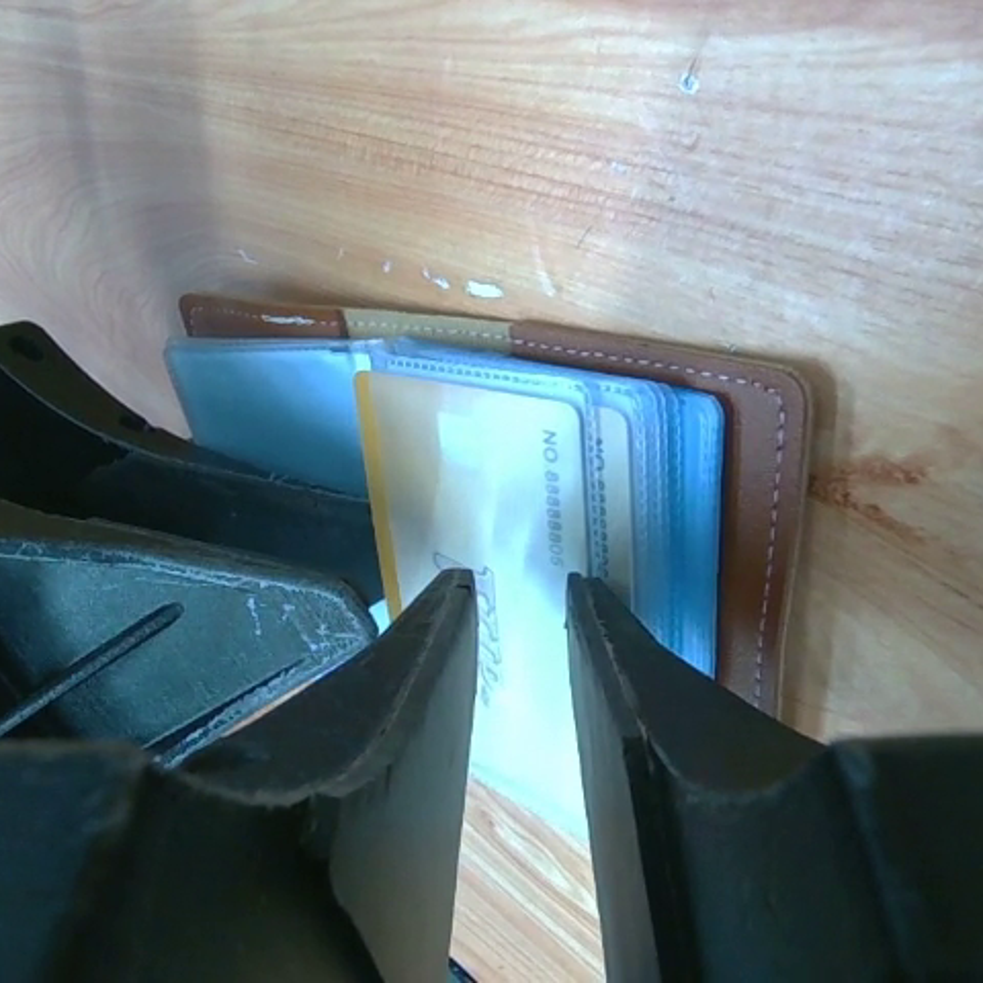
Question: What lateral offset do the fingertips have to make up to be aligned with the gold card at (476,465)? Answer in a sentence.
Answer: That's 0.5 centimetres left.

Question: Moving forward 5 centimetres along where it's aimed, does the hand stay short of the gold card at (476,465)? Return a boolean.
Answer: False

